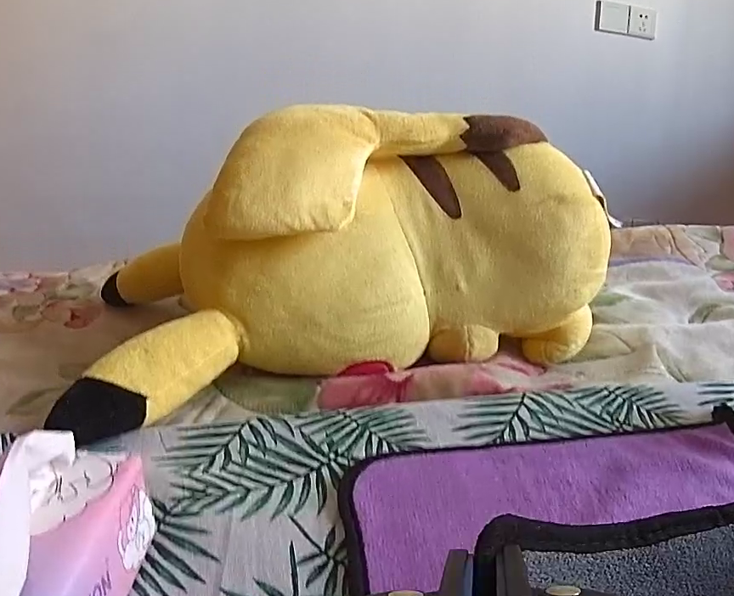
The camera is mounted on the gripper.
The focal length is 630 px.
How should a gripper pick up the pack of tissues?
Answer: Gently, without crushing it.
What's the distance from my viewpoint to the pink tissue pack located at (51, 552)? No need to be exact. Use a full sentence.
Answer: The camera is separated from the pink tissue pack located at (51, 552) by 23 cm.
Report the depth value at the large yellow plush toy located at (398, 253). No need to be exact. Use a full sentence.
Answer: In this image, the depth of the large yellow plush toy located at (398, 253) is roughly 51 cm.
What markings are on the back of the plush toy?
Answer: It has brown stripes on its back.
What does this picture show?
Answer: A big yellow stuffed toy lies face down on a bed, with a pack of tissues and a purple and grey cloth in front of it.
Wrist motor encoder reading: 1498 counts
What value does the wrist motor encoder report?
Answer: The wrist motor encoder reads 1498 counts.
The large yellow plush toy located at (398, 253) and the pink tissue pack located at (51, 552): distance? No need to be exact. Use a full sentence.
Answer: The Euclidean distance from the large yellow plush toy located at (398, 253) to the pink tissue pack located at (51, 552) measures 35 cm.
